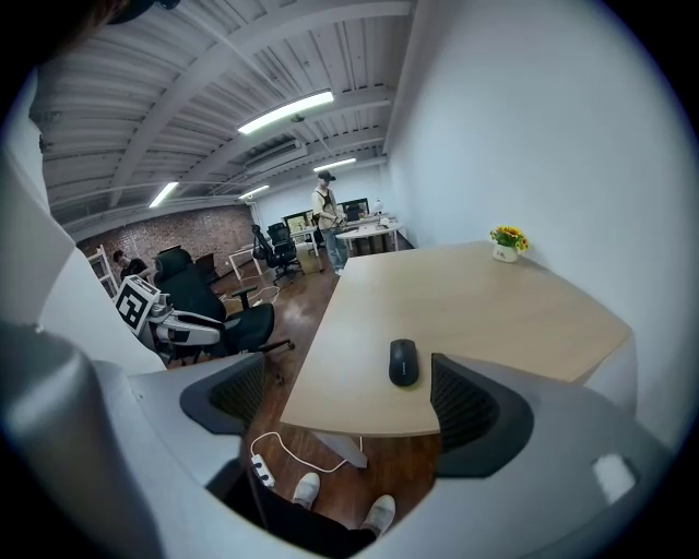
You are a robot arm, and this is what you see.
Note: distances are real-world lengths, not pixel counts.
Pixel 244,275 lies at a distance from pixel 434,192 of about 4.92 m.
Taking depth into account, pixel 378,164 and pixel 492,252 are 5.51 m apart.
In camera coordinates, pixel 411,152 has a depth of 2.06 m.
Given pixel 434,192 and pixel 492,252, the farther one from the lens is pixel 434,192.
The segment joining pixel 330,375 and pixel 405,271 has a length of 0.59 m.
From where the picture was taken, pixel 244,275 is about 4.33 m away.
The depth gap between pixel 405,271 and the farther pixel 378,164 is 4.08 m.
